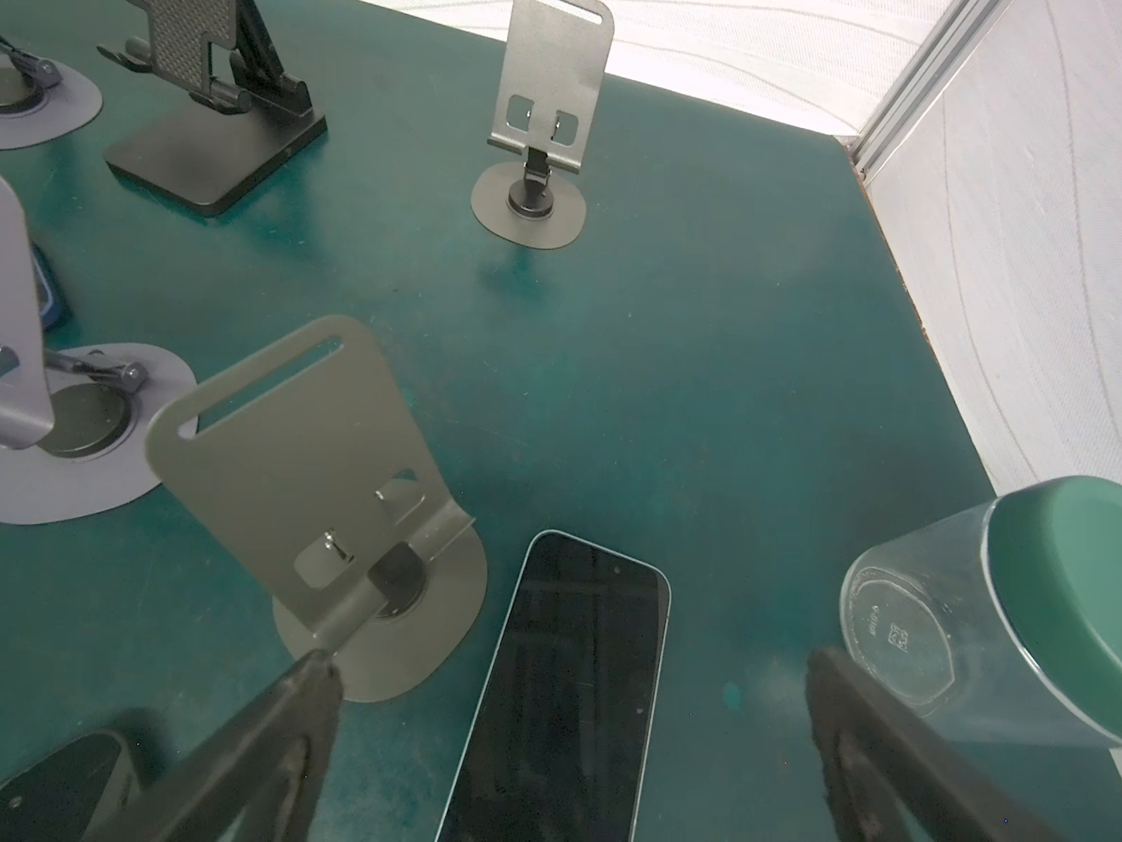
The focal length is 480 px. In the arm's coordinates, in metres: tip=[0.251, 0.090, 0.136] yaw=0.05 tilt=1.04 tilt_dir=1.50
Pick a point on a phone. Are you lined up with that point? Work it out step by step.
Phone: pixel (553, 758)
Where the gripper would land, going straight down: (503, 702)
Error right in the image ≈ 0.021 m
Error up in the image ≈ -0.018 m
Image right, in the arm's axes = (cos(yaw), sin(yaw)) = (cos(0.05), sin(0.05)) = (0.999, 0.050)
Image up, in the arm's axes = (-sin(yaw), cos(yaw)) = (-0.050, 0.999)
Move = error right × image right + error up × image up = 0.021 × (0.999, 0.050) + (-0.018) × (-0.050, 0.999) = (0.022, -0.017) m
Target = tip + move = (0.251, 0.090) + (0.022, -0.017) = (0.273, 0.073) m
Length of the move = √(0.022² + (-0.017)²) = 0.028 m
Lined up (within 0.02 m)? 0.028 ≥ 0.02, so no
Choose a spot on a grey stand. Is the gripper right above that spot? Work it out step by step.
Grey stand: pixel (313, 484)
Where the gripper would land, going straight down: (503, 702)
Error right in the image ≈ -0.066 m
Error up in the image ≈ 0.047 m
Image right, in the arm's axes = (cos(yaw), sin(yaw)) = (cos(0.05), sin(0.05)) = (0.999, 0.050)
Image up, in the arm's axes = (-sin(yaw), cos(yaw)) = (-0.050, 0.999)
Move = error right × image right + error up × image up = -0.066 × (0.999, 0.050) + 0.047 × (-0.050, 0.999) = (-0.068, 0.044) m
Target = tip + move = (0.251, 0.090) + (-0.068, 0.044) = (0.183, 0.134) m
Length of the move = √((-0.068)² + 0.044²) = 0.081 m
Lined up (within 0.02 m)? 0.081 ≥ 0.02, so no
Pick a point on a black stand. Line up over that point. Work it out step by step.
Black stand: pixel (205, 155)
Where the gripper would land, going straight down: (503, 702)
Error right in the image ≈ -0.206 m
Error up in the image ≈ 0.274 m
Image right, in the arm's axes = (cos(yaw), sin(yaw)) = (cos(0.05), sin(0.05)) = (0.999, 0.050)
Image up, in the arm's axes = (-sin(yaw), cos(yaw)) = (-0.050, 0.999)
Move = error right × image right + error up × image up = -0.206 × (0.999, 0.050) + 0.274 × (-0.050, 0.999) = (-0.219, 0.263) m
Target = tip + move = (0.251, 0.090) + (-0.219, 0.263) = (0.032, 0.353) m
Length of the move = √((-0.219)² + 0.263²) = 0.342 m
Lined up already (within 0.02 m)? 0.342 ≥ 0.02, so no
